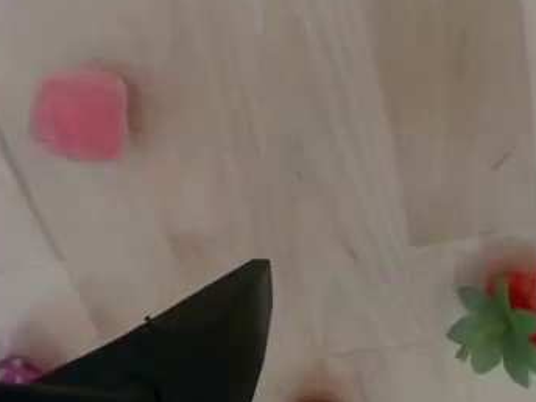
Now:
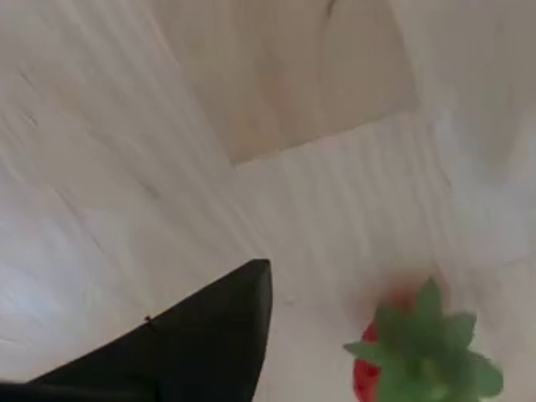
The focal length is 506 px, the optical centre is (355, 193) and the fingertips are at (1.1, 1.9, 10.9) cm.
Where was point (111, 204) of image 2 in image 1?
[322, 264]
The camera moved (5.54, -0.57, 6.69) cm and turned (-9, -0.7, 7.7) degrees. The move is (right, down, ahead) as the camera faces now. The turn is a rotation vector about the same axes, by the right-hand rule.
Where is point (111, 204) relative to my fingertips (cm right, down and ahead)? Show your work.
Same point in image 1: (322, 264)
Lens distortion: small
Corrected for the turn = (322, 264) rotated by (9, 0.7, -7.7) degrees = (333, 188)
Shift in x = 333 - 111 = 222 px
Pixels from centre = 333 - 355 = -22 px
Depth = (focal length * move right - pixels from centre * move ahead) / shift = (506 * 5.54 - (-22) * 6.69) / 222 = (2803.24 - (-147.18)) / 222 = 2950.42 / 222 = 13.3 cm
Right of the camera = (x - centre x) * depth / focal length = (111 - 355) * 13.3 / 506 = -6.4 cm
Down from the camera = (y - centre y) * depth / focal length = (204 - 193) * 13.3 / 506 = 0.3 cm
From the fingertips = (right, down, depth) - fingertips = (-6.4, 0.3, 13.3) - (1.1, 1.9, 10.9) = (-7.5, -1.6, 2.4) cm
Would closing now pinch that exact spot? no
